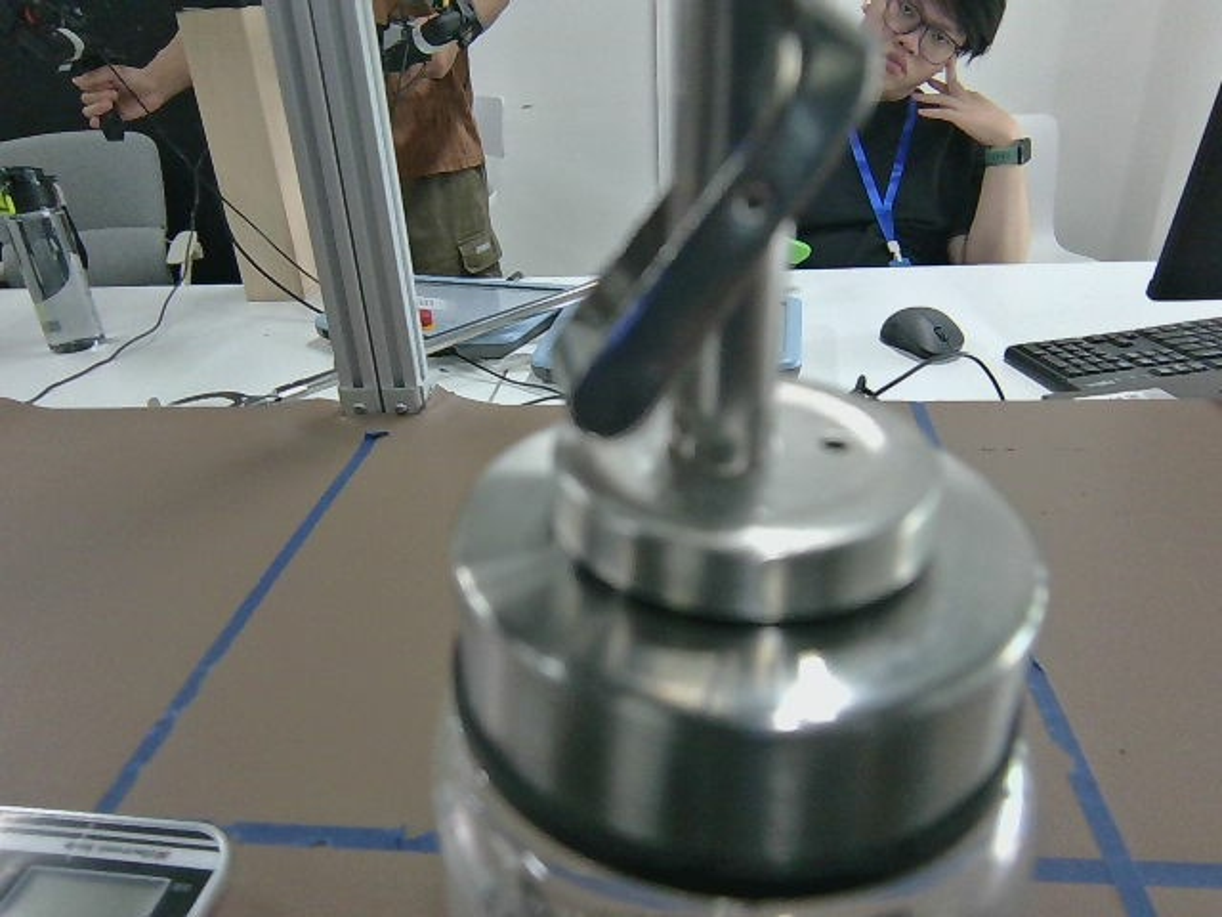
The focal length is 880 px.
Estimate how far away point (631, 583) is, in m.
0.15
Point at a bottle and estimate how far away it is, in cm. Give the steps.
Position in the image: (44, 237)
Opposite edges: (19, 166), (83, 348)
Size in pixels = √((83 − 19)² + (348 − 166)²) = 193 px
True size ≈ 23.2 cm
Depth = focal length × true size / size in pixels = 880 × 23.2 / 193 = 105.8 cm
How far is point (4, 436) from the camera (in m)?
0.69
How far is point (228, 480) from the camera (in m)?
0.61
